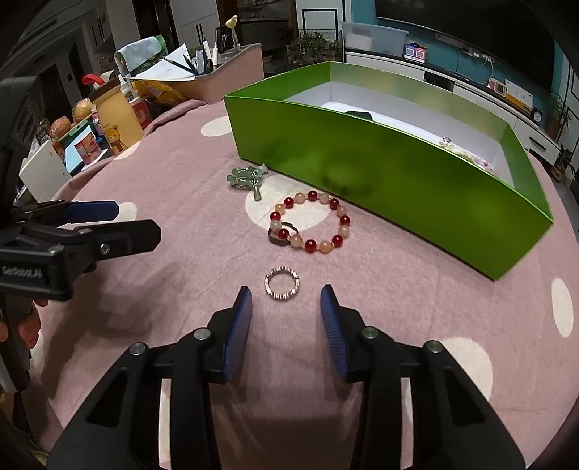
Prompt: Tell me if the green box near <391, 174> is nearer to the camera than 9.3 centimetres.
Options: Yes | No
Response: No

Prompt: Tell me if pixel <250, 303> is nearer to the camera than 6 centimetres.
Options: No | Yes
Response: No

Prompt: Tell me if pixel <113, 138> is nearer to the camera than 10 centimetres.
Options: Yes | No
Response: No

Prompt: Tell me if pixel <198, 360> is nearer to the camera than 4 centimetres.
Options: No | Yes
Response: No

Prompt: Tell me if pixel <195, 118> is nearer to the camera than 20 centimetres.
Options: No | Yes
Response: No

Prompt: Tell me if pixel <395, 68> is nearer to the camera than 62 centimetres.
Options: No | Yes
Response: No

